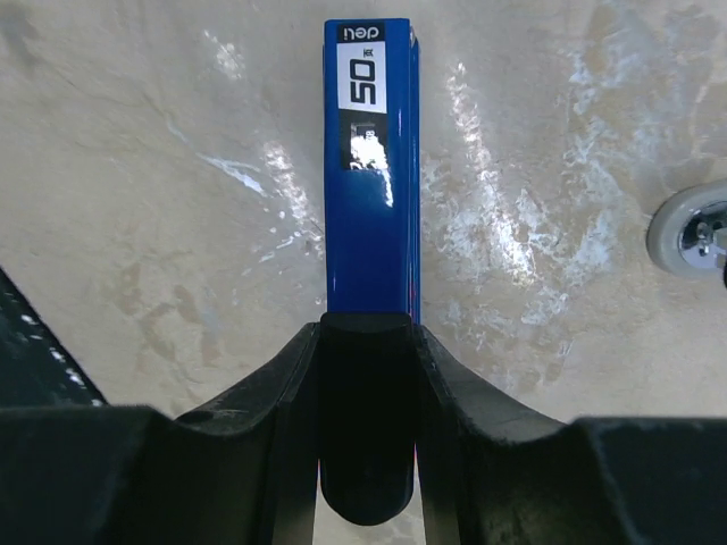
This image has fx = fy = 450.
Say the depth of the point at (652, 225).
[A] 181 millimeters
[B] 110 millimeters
[A] 181 millimeters
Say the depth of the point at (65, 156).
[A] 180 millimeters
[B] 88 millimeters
[A] 180 millimeters
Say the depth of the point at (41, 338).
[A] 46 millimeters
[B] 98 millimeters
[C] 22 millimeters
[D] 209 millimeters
[D] 209 millimeters
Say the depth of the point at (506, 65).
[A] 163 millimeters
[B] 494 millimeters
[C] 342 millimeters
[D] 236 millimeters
[A] 163 millimeters
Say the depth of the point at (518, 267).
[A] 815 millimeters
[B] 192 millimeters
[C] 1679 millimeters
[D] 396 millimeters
[B] 192 millimeters
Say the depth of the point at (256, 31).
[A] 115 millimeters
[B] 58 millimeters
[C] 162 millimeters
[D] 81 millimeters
[C] 162 millimeters
